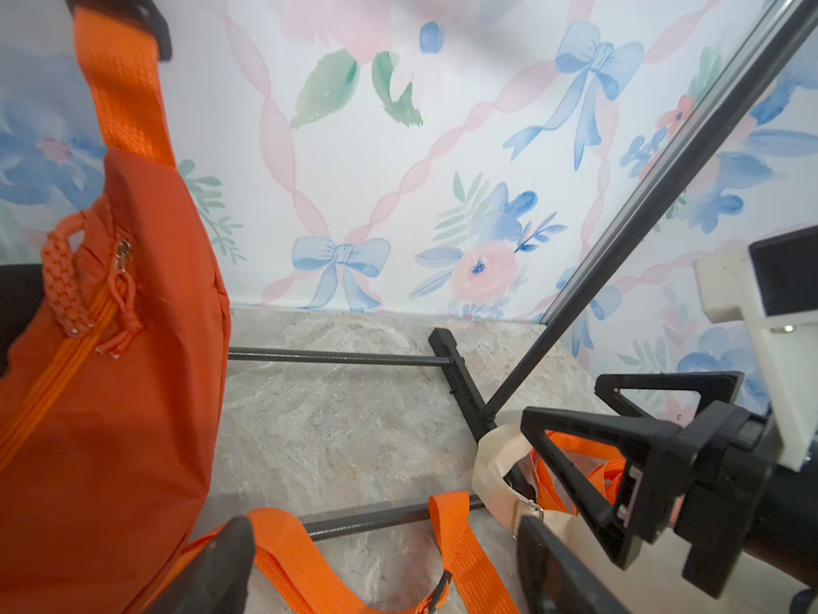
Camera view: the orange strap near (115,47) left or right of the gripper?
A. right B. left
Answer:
B
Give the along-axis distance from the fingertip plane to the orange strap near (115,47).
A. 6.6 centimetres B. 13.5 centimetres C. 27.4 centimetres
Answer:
B
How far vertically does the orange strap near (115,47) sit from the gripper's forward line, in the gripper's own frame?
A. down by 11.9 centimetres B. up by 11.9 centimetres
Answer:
B
